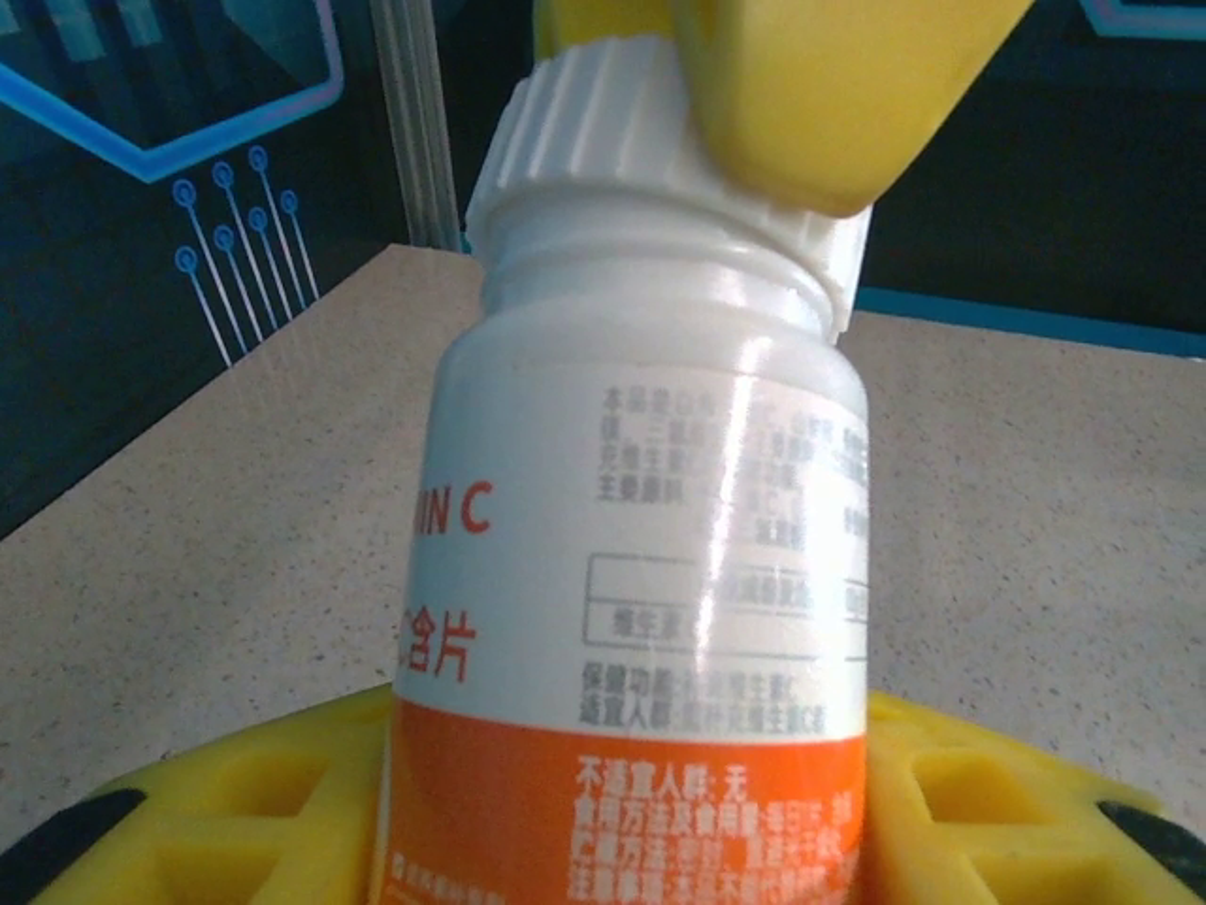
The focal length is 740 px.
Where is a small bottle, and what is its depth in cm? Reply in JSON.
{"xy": [630, 689], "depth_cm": 5.0}
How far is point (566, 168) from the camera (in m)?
0.06
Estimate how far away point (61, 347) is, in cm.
42.4
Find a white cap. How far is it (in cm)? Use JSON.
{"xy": [600, 114], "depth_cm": 6.0}
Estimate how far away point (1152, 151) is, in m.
0.52
